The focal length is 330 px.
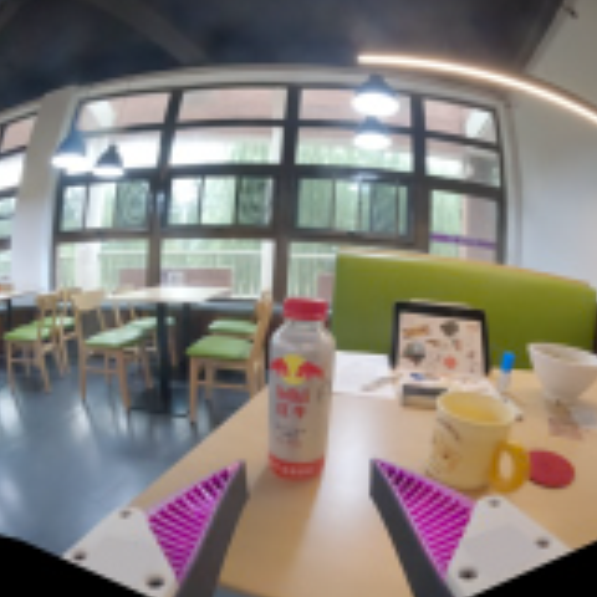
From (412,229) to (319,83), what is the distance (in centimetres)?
188.3

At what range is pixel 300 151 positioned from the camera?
10.081 ft

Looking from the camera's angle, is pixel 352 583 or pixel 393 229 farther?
pixel 393 229

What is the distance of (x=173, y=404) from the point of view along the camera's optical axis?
2155 mm

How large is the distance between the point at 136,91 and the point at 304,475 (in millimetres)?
4060

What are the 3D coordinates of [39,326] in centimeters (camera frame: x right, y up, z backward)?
(-206.5, -14.0, -195.2)

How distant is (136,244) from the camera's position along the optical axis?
3.095 meters

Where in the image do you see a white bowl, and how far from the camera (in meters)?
(569, 374), 0.433 meters

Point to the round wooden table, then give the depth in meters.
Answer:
[322,539], 0.216 meters

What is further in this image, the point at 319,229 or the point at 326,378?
the point at 319,229

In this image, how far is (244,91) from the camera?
300.0 cm

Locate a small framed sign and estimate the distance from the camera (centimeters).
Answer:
[438, 341], 74.4 centimeters

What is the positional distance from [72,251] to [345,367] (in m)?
3.563

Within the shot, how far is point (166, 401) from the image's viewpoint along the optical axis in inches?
82.46

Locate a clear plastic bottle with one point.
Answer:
(300, 393)

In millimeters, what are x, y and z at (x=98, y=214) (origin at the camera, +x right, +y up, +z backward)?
(-2191, 989, -3012)

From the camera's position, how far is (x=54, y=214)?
8.910 feet

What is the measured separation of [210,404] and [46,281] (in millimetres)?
2375

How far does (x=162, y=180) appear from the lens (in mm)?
3025

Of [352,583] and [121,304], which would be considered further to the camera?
[121,304]

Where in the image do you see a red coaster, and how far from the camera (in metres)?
[550, 472], 0.264 metres

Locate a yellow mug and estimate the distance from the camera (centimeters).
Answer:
(472,442), 27.1 centimeters

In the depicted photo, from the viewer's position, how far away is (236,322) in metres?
2.457
